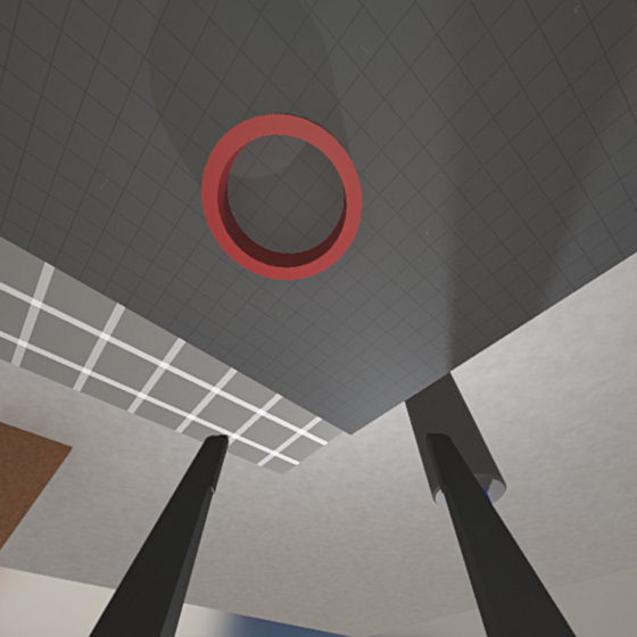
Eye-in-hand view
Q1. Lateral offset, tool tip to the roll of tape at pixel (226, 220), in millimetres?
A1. Maybe 62 mm to the left.

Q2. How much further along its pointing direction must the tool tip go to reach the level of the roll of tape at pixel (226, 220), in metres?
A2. 0.123 m from the fingertips.

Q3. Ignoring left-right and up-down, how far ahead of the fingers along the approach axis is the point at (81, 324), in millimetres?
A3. Roughly 139 mm.

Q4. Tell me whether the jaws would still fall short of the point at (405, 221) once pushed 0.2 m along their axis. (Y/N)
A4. N

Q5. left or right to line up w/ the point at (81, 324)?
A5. Easy: left.

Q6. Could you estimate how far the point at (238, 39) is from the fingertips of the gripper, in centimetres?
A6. That's about 19.7 cm.

